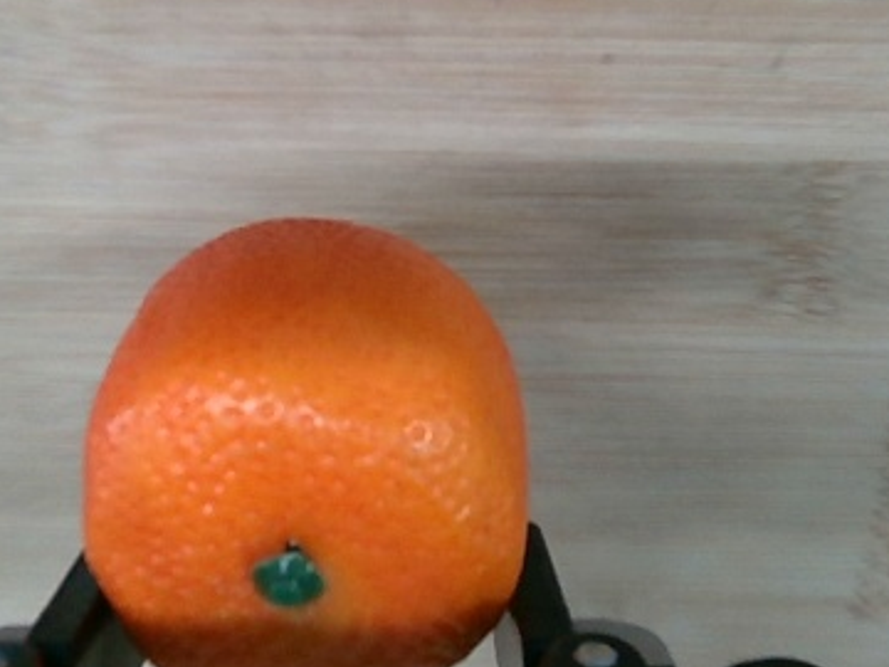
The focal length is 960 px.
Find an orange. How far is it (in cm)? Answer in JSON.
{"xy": [304, 473], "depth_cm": 11.7}
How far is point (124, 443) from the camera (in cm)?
12.2
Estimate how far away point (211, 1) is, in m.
0.198
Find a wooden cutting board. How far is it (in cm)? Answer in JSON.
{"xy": [754, 221], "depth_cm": 20.8}
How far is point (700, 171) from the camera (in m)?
0.206
